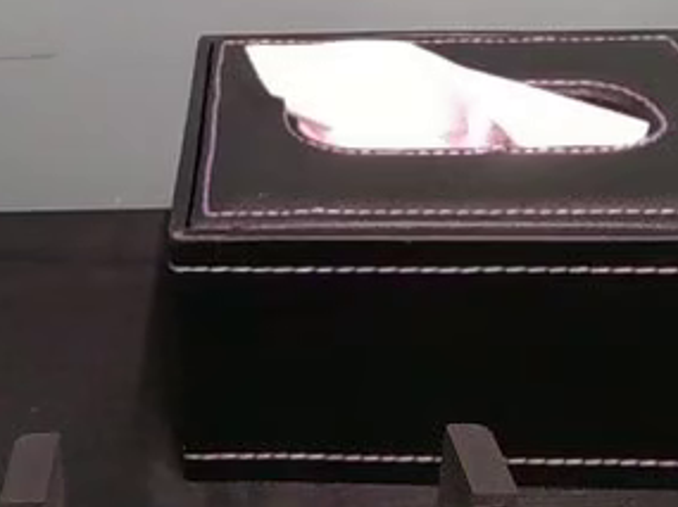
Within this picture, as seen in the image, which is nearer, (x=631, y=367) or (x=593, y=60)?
(x=631, y=367)

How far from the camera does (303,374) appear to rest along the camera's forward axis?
272 mm

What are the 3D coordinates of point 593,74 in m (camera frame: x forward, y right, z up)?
(0.319, 0.082, 0.059)

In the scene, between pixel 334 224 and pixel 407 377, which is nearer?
pixel 334 224

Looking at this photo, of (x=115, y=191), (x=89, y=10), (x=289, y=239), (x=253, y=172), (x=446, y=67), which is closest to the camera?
(x=289, y=239)

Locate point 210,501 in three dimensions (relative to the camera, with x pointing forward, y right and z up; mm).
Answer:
(293, -40, -76)

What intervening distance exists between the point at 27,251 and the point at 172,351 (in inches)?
3.49

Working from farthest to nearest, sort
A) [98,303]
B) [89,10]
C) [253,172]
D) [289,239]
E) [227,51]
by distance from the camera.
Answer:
[89,10]
[98,303]
[227,51]
[253,172]
[289,239]

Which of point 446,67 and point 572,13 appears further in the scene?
point 572,13

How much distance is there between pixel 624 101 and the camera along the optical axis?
0.305 meters

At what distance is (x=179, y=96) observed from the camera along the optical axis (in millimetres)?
659

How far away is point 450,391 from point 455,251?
5.1cm

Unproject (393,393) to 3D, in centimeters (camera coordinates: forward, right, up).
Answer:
(27.8, 1.5, -4.0)

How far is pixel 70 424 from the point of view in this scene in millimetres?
312

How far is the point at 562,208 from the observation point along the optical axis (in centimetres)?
25.8

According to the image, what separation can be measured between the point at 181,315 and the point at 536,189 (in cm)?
10.2

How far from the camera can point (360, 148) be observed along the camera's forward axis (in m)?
0.278

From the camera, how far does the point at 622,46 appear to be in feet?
1.102

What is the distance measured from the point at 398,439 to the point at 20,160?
48.5cm

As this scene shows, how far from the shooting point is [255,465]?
0.967ft

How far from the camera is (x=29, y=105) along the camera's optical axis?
0.654 m

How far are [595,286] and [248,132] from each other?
106mm

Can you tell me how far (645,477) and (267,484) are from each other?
0.114 meters
